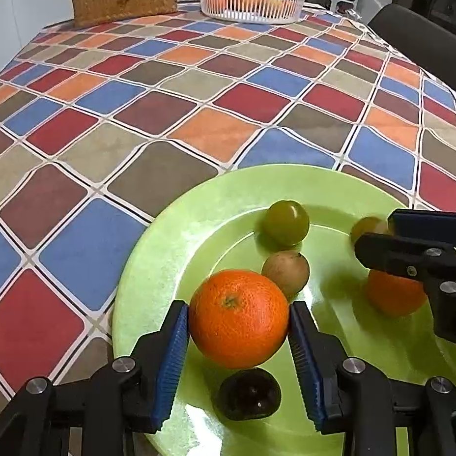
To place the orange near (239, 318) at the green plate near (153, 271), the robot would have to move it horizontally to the left in the image.
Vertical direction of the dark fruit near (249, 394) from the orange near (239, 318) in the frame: down
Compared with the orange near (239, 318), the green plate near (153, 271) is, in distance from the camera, farther.
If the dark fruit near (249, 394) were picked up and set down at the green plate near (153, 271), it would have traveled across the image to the left.
